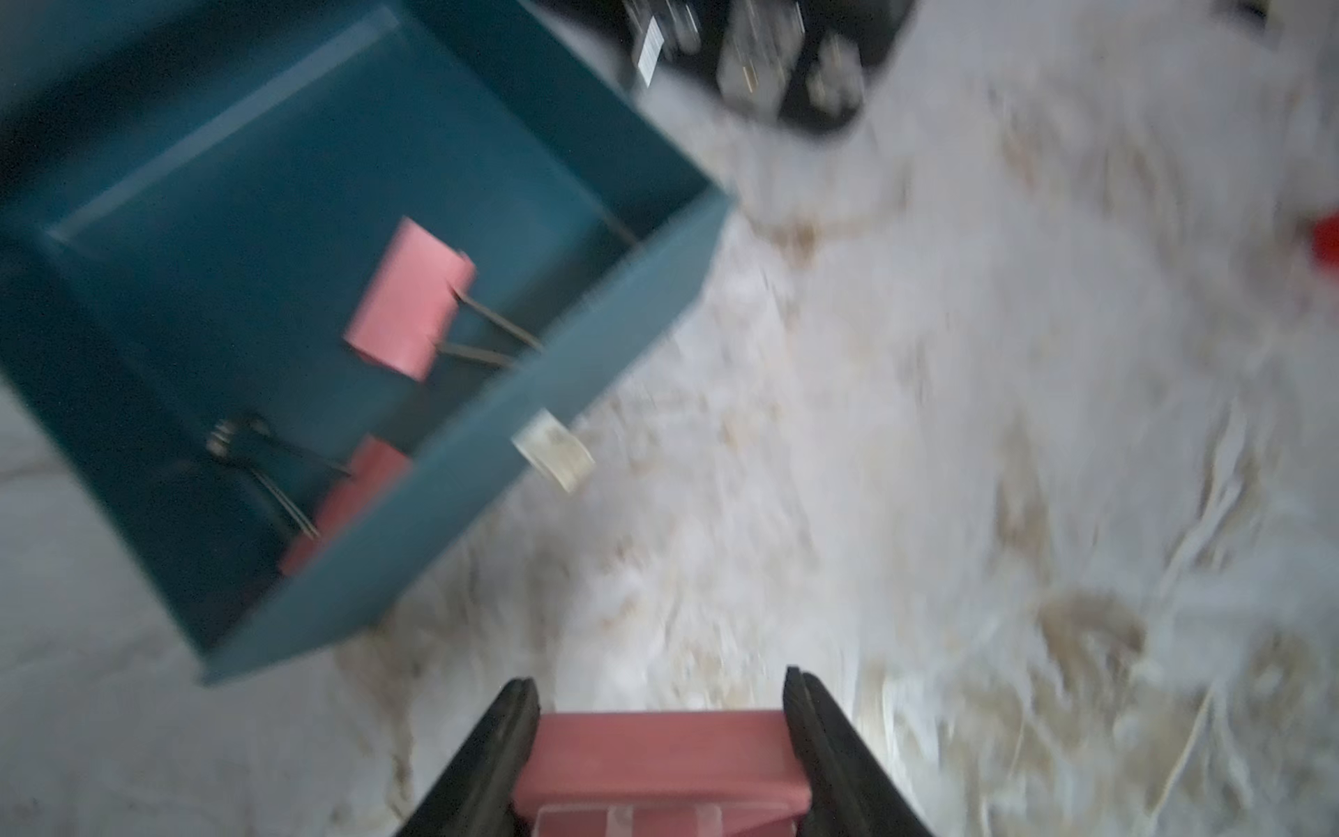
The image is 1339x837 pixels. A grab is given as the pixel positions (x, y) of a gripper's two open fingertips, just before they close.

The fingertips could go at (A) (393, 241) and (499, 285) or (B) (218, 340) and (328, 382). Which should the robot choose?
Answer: A

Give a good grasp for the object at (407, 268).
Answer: [[369, 290], [471, 334]]

